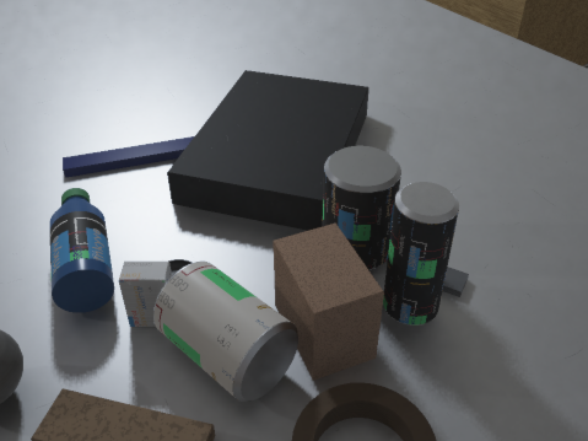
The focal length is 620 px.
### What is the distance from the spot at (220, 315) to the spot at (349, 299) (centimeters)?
10

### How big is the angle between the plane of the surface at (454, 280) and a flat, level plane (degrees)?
0

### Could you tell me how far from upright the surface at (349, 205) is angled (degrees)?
0

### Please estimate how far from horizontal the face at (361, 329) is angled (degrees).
90

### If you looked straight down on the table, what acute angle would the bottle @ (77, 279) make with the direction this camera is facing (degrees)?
18

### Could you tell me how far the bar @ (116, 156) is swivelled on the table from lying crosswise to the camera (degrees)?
17

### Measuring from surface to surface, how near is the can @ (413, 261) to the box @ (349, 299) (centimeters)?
3

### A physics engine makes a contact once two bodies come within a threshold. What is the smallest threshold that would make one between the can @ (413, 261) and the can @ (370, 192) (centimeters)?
3

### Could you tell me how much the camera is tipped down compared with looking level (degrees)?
41

